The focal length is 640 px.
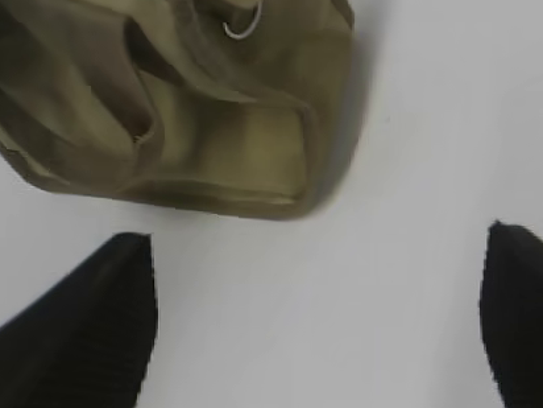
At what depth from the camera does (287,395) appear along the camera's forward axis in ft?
1.238

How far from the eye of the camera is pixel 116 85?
331 millimetres

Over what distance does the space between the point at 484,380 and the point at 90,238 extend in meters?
0.280

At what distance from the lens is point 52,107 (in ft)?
1.199

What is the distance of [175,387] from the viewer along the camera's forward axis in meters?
0.408

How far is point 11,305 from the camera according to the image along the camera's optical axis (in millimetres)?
478

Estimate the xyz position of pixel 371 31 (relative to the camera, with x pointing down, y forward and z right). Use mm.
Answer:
(-119, 435, 68)

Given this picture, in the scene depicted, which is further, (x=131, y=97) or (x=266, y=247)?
(x=266, y=247)

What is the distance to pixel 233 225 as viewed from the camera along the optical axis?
0.428 m

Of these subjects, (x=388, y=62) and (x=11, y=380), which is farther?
(x=388, y=62)

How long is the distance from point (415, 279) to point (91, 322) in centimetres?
29.3

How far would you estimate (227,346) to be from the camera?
0.402 metres

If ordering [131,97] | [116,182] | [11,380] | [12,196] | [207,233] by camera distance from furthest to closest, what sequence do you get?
[12,196] → [207,233] → [116,182] → [131,97] → [11,380]

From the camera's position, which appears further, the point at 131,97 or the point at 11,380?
the point at 131,97

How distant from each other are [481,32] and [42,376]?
381 millimetres

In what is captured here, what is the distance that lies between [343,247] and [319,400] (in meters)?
0.086

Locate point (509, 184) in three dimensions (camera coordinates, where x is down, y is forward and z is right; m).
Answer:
(-0.011, 0.362, 0.136)

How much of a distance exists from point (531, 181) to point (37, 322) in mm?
322

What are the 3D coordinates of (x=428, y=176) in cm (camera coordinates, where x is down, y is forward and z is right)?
(-1.6, 38.4, 9.5)

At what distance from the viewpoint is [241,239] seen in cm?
42.2

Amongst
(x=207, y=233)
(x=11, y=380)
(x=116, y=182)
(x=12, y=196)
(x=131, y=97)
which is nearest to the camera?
(x=11, y=380)

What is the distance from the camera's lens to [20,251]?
492 mm

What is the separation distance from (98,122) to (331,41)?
0.150 m
